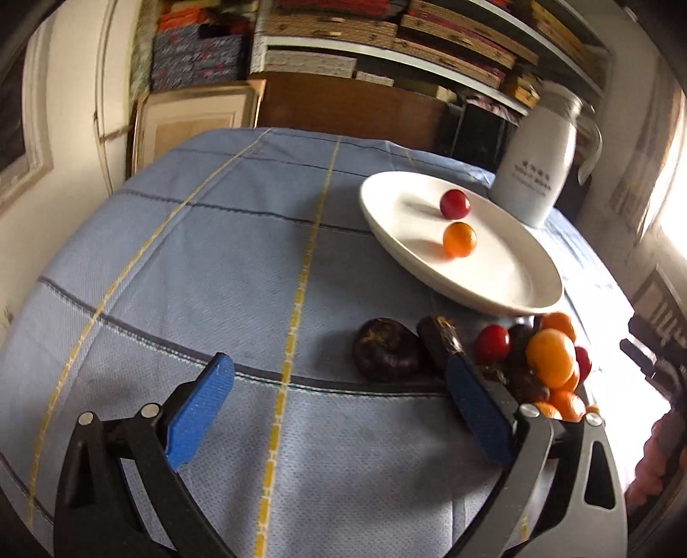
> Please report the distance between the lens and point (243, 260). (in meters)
The camera is 0.211 meters from point (243, 260).
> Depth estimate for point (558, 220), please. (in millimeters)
It's roughly 477 millimeters from the lens.
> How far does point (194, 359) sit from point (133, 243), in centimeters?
It comes to 15.0 centimeters.
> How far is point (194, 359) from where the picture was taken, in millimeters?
It's 142 millimeters away.
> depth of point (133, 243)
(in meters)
Approximately 0.197 meters.
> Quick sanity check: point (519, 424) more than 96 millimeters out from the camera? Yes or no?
no
